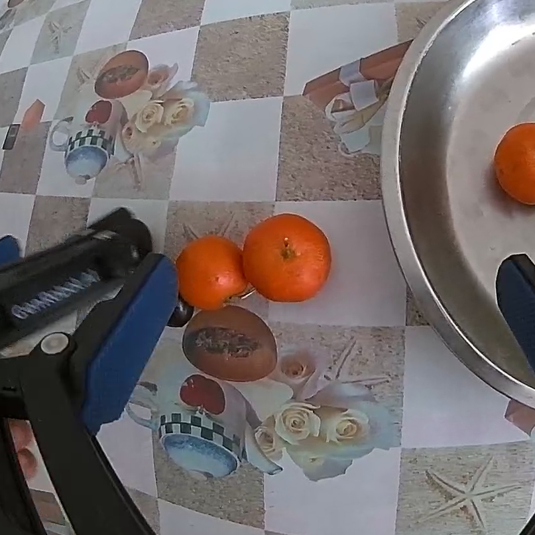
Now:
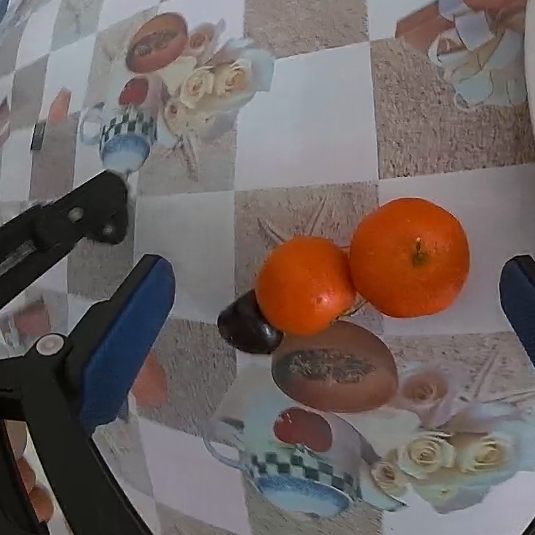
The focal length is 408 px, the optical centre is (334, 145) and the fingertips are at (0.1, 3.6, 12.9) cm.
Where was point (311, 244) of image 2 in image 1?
[217, 242]
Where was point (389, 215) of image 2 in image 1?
[273, 225]
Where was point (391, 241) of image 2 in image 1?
[270, 241]
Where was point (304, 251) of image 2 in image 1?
[211, 246]
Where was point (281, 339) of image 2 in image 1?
[191, 316]
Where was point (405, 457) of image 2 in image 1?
[280, 423]
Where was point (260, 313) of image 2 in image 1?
[176, 292]
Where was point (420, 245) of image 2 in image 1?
[288, 244]
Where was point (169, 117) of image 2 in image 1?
[125, 136]
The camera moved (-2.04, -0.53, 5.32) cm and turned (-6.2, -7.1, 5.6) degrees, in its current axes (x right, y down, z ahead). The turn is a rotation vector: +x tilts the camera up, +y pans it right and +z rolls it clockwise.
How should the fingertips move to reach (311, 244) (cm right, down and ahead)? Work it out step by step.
Match in image 1: (217, 242)
Lens distortion: too large to triangulate
Depth: about 13.6 cm
Right of the camera = (x - centre x) * depth / focal length = (311 - 334) * 13.6 / 408 = -0.8 cm
Down from the camera = (y - centre y) * depth / focal length = (244 - 145) * 13.6 / 408 = 3.3 cm
Offset = (right, down, depth) - fingertips = (-0.8, 3.3, 13.6) - (0.1, 3.6, 12.9) = (-0.9, -0.3, 0.7) cm
Between the fingers? maybe
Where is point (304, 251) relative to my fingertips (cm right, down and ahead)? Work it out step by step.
Match in image 1: (211, 246)
Lens distortion: too large to triangulate
Depth: about 13.4 cm
Right of the camera = (x - centre x) * depth / focal length = (304 - 334) * 13.4 / 408 = -1.0 cm
Down from the camera = (y - centre y) * depth / focal length = (251 - 145) * 13.4 / 408 = 3.5 cm
Offset = (right, down, depth) - fingertips = (-1.0, 3.5, 13.4) - (0.1, 3.6, 12.9) = (-1.1, -0.1, 0.5) cm
Between the fingers? yes
